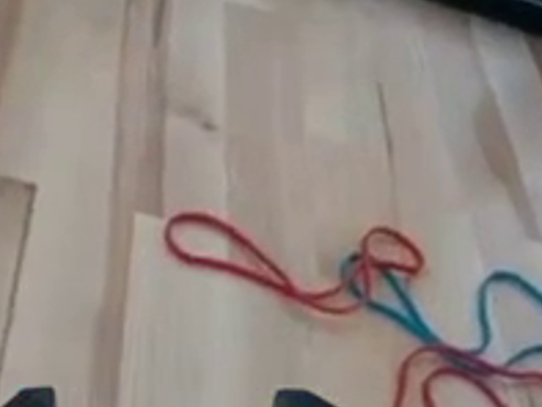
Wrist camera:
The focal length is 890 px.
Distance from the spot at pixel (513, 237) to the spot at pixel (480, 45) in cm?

approximately 18.4 cm

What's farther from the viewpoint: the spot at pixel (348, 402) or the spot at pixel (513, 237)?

the spot at pixel (513, 237)

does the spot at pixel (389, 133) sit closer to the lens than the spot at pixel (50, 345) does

nope

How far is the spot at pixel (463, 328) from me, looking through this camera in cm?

approximately 42.5 cm

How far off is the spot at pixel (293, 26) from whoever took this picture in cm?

approximately 55.1 cm

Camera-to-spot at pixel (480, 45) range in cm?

approximately 63.0 cm

